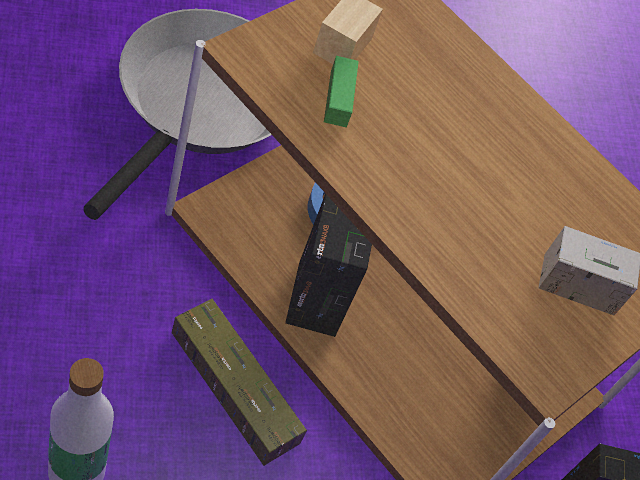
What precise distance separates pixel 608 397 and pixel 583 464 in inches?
7.34

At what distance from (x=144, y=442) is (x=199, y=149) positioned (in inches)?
15.78

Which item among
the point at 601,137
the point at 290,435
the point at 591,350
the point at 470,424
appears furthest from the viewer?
the point at 601,137

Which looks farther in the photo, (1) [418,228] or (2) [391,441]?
(2) [391,441]

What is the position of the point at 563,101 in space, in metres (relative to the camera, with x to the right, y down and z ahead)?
(0.360, -0.205, 1.666)

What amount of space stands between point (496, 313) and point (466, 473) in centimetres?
30.0

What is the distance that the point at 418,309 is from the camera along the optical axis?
4.548ft

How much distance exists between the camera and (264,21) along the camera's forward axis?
119.3cm

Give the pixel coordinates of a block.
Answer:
(341,91)

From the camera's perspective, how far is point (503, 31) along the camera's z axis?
5.645 ft

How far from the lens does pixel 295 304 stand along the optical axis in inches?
51.01

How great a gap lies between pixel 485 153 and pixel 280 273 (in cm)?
33.2

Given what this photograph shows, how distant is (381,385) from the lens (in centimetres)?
131.7

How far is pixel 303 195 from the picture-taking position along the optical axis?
144.4 cm

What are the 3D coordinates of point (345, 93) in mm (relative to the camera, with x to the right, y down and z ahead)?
(26, -147, 1127)

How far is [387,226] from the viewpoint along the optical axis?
3.541 feet

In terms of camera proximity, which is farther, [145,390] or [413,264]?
[145,390]

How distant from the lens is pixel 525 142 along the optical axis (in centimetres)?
117.9
